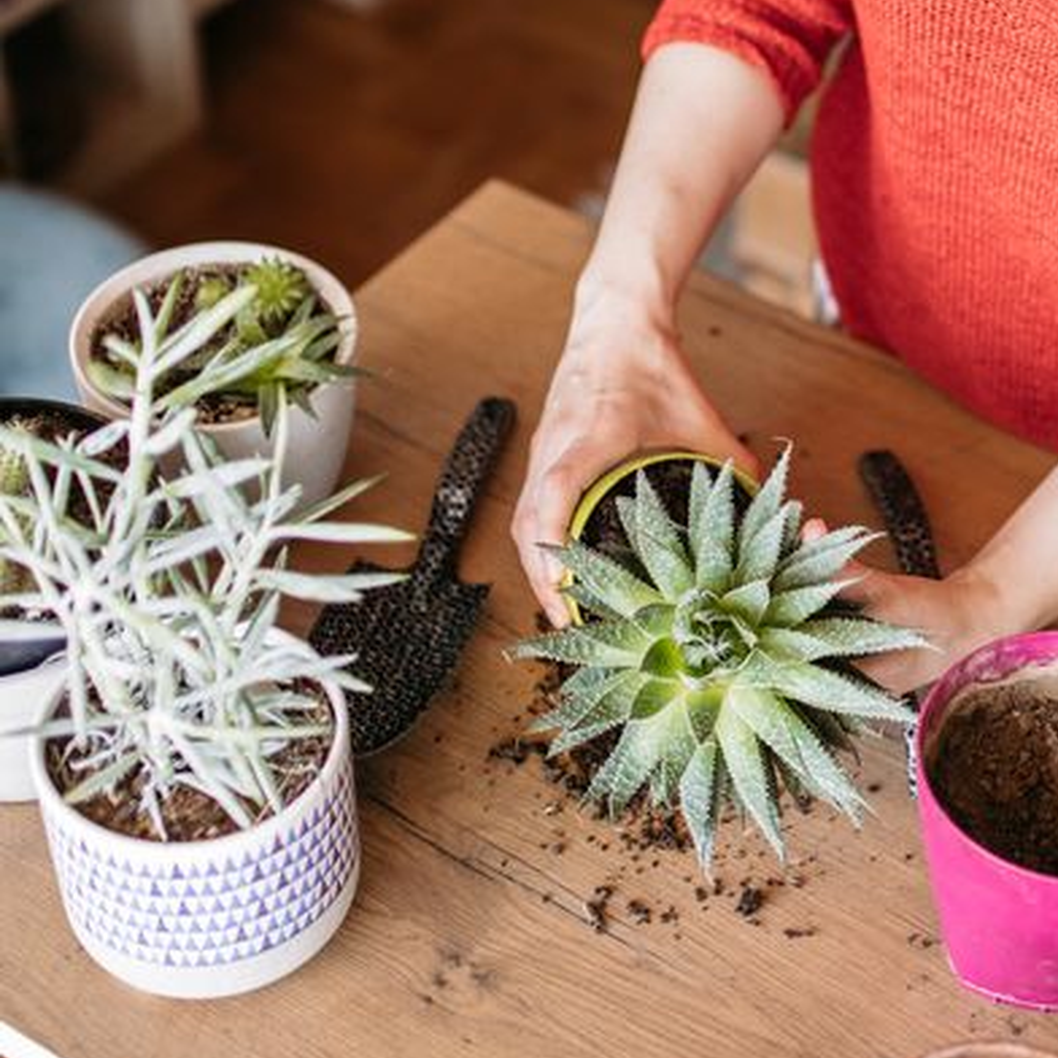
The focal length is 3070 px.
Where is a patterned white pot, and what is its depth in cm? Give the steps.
Position in the image: (211, 886)
Edges: (66, 910), (357, 865)
Apparent size = sqrt((357 - 66)^2 + (910 - 865)^2) = 294 px
Real size ≈ 11.7 cm
Distance from the camera = focal length * real size / apparent size = 3070 * 11.7 / 294 = 122.2 cm
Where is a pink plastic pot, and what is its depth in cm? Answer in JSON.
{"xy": [1048, 908], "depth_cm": 118.7}
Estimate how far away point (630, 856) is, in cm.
131.1
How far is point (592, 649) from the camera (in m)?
1.23
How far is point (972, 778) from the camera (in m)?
1.24
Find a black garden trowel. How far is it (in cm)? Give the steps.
Position in the image: (419, 600)
Edges: (357, 757), (500, 398)
Apparent size = sqrt((500 - 357)^2 + (757 - 398)^2) = 386 px
Real size ≈ 17.5 cm
Distance from the camera = focal length * real size / apparent size = 3070 * 17.5 / 386 = 139.2 cm
